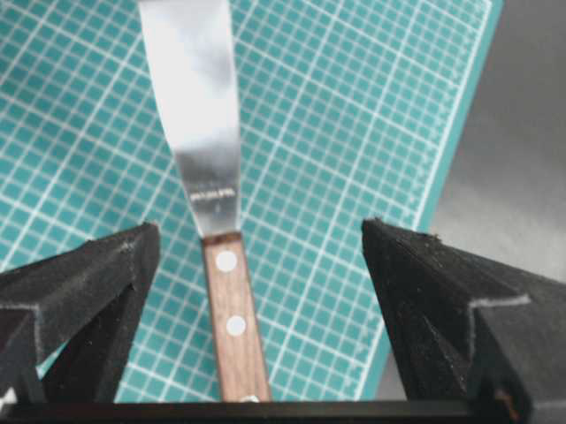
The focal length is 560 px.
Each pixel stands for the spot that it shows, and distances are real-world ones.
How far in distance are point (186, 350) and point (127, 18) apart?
0.194m

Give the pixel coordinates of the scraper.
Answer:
(221, 266)

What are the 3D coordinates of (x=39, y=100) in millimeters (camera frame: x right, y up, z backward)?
(-127, 59, -305)

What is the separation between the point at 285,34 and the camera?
14.07 inches

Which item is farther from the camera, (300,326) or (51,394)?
(300,326)

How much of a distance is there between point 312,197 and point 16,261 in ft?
0.544

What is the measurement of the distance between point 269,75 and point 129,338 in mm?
239

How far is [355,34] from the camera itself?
37.3 centimetres

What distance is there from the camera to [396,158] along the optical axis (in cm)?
36.0

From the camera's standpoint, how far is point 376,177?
352 millimetres

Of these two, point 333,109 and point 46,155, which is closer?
point 46,155

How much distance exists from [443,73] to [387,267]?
0.285 m

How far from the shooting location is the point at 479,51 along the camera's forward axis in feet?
1.314

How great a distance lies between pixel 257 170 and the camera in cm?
33.0

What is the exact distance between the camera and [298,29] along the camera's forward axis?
36.1 cm

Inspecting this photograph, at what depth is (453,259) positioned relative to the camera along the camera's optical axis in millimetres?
110

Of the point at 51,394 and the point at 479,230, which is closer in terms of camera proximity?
the point at 51,394

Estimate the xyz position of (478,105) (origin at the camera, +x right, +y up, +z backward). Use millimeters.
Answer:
(142, 71, -389)
